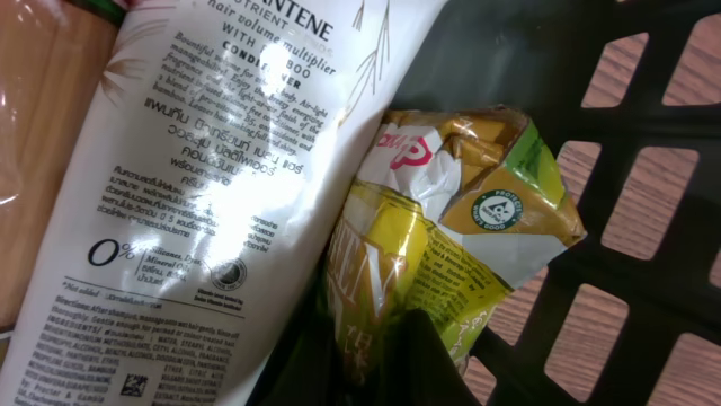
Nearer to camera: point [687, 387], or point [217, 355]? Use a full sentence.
Looking at point [687, 387] and point [217, 355], what sits nearer the lens is point [217, 355].

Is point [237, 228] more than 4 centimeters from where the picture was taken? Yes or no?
Yes

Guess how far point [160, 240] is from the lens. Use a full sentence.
The camera is separated from point [160, 240] by 7.9 centimeters.

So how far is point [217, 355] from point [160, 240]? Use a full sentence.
Taking depth into account, point [217, 355] and point [160, 240] are 3.2 centimeters apart.

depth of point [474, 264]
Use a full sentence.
Point [474, 264] has a depth from the camera of 8.6 centimeters.

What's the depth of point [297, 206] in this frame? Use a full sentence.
Looking through the camera, point [297, 206] is about 8.9 centimeters away.

